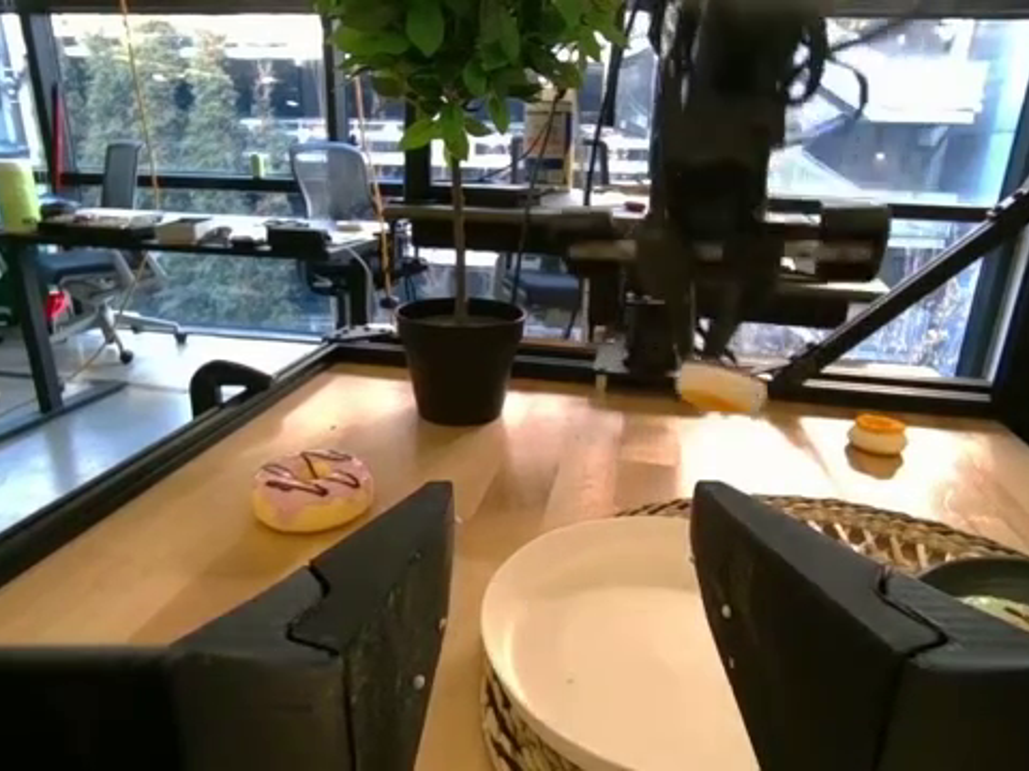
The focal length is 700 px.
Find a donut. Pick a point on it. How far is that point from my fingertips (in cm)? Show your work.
Where the fingertips would meet: at (581, 514), depth ≈ 11.0 cm
Donut: at (311, 485), depth ≈ 43.7 cm
Forward = object depth - fingertip depth = 43.7 - 11.0 = 32.7 cm
Right of the fingertips ≈ -13.9 cm
Down from the fingertips ≈ 3.9 cm
Straight-line distance = sqrt(forward^2 + right^2 + down^2) = sqrt(32.7^2 + (-13.9)^2 + 3.9^2) = 35.7 cm
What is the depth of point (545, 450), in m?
0.561
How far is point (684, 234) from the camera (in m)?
0.373
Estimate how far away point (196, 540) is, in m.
0.417
